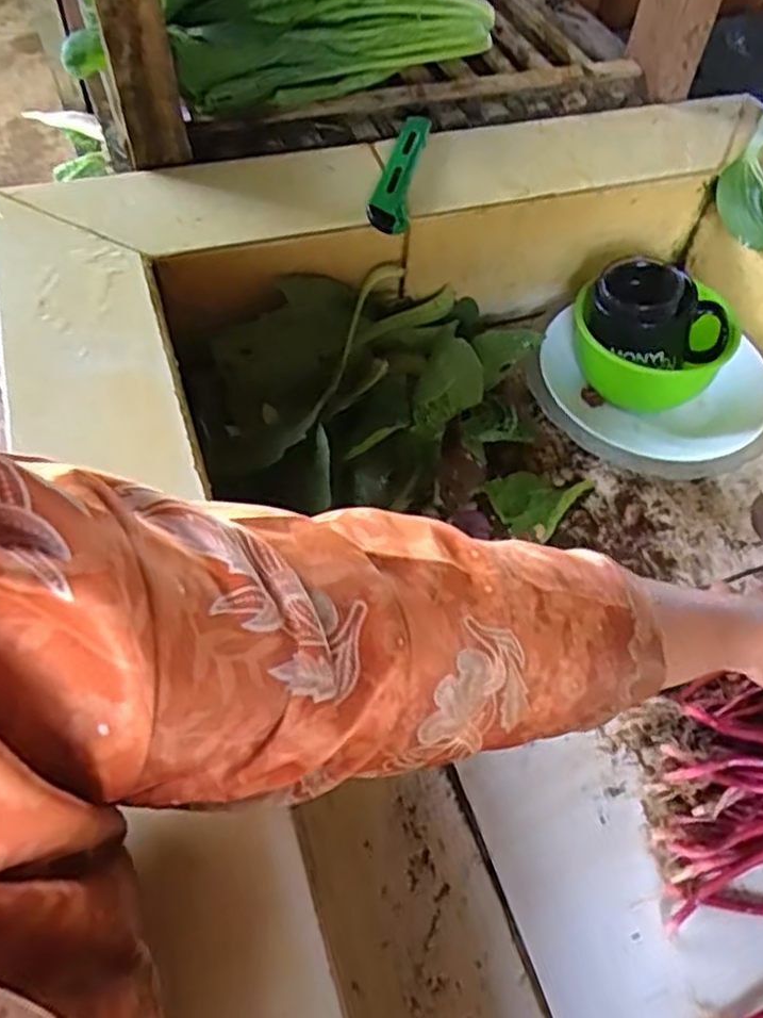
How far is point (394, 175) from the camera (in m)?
0.602
